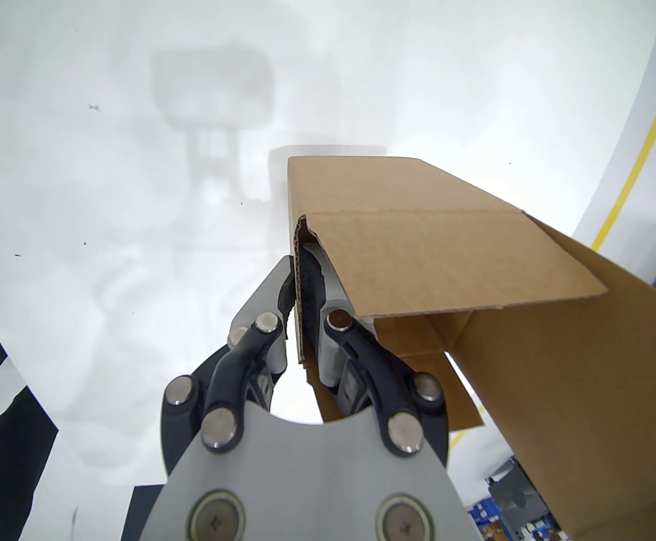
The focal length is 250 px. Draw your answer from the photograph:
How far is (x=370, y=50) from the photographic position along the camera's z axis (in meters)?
0.159

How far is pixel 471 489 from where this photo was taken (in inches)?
135.95

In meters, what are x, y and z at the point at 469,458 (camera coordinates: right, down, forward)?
(1.699, 2.282, 2.606)

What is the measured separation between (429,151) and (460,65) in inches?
2.52

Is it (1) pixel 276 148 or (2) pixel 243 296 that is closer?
(1) pixel 276 148

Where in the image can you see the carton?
(389,185)

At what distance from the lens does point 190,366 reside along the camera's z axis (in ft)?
0.830

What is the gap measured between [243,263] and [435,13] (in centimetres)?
23.2

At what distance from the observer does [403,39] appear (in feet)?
0.524

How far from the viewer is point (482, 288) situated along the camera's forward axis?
68 millimetres

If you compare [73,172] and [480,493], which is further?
[480,493]

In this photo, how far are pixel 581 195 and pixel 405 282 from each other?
0.341 m

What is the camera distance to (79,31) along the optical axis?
12.1 cm

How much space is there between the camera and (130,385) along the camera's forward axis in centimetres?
24.8

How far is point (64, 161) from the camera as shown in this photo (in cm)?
15.0

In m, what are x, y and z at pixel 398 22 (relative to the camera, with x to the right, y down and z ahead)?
(0.052, -0.158, 0.154)

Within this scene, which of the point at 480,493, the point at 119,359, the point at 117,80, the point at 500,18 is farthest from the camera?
the point at 480,493

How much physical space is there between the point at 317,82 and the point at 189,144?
96mm
